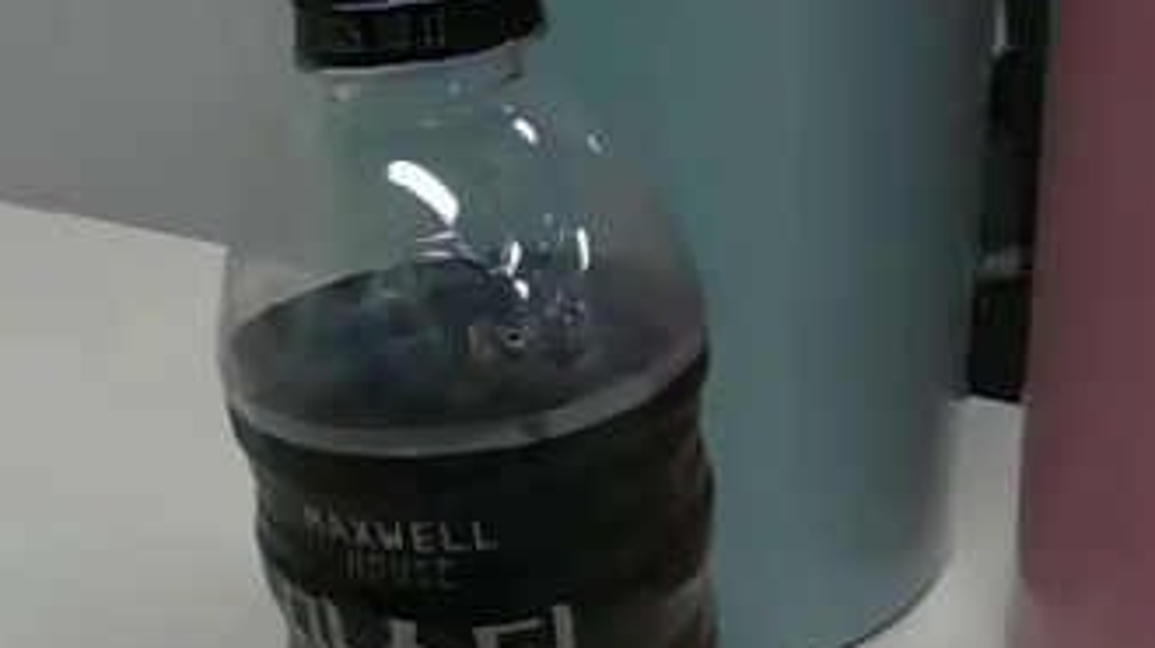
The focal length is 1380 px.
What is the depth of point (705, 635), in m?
0.207
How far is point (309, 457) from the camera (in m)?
0.175
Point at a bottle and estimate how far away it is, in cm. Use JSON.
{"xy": [477, 495], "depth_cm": 17.0}
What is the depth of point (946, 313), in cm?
28.7
